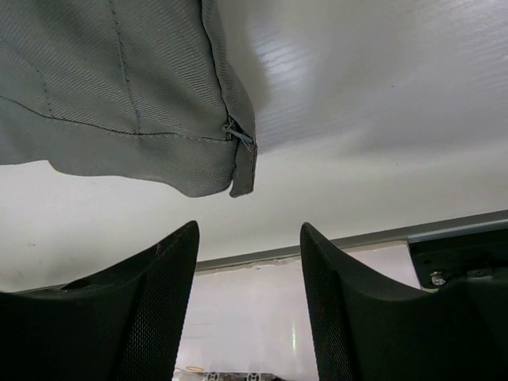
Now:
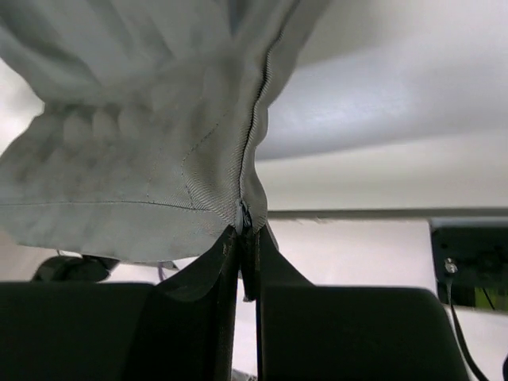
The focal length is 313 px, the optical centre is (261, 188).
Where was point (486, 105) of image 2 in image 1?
[467, 111]
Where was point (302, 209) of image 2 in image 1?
[254, 250]
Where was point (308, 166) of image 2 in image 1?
[246, 212]
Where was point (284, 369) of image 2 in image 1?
on the gripper
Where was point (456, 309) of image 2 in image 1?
hidden
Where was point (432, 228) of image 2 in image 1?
[411, 245]
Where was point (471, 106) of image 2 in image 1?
[448, 115]
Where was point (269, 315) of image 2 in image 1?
on the gripper
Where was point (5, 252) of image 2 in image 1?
out of view
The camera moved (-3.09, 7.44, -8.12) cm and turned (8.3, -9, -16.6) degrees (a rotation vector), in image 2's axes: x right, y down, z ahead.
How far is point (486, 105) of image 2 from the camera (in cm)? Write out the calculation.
Match in image 1: (467, 111)
Lens distortion: small
Corrected for the turn = (467, 111) rotated by (-8.3, 9, 16.6) degrees = (552, 227)
Disparity in y = 227 - 105 = 122 px
Pixels from centre = 227 - 188 = 39 px
Depth = (focal length · move down - pixels from centre · move ahead) / disparity = (313 · 7.44 - 39 · (-8.12)) / 122 = (2328.72 - (-316.68)) / 122 = 2645.4 / 122 = 21.7 cm
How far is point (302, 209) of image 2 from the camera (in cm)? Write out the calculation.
Match in image 1: (254, 250)
Lens distortion: small
Corrected for the turn = (254, 250) rotated by (-8.3, 9, 16.6) degrees = (278, 301)
Disparity in y = 301 - 209 = 92 px
Pixels from centre = 301 - 188 = 113 px
Depth = (focal length · move down - pixels from centre · move ahead) / disparity = (313 · 7.44 - 113 · (-8.12)) / 92 = (2328.72 - (-917.56)) / 92 = 3246.28 / 92 = 35.3 cm
